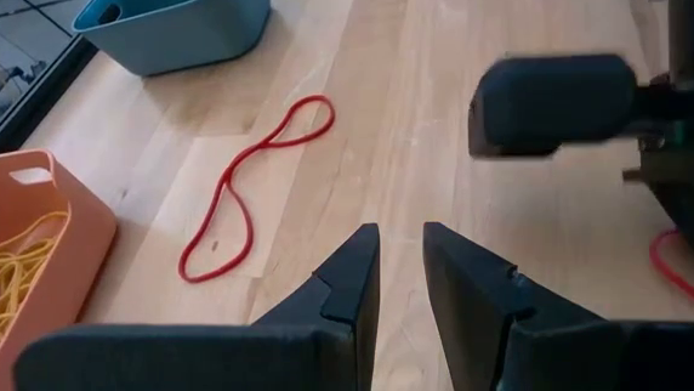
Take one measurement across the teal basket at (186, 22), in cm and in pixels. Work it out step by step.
Actual span ~ 16.3 cm
Edge pixels: (73, 28), (269, 6)
Span in pixels = sqrt((269 - 73)**2 + (28 - 6)**2) = 197 px
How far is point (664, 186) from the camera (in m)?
0.145
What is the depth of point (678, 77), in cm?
12.3
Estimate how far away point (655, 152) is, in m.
0.129
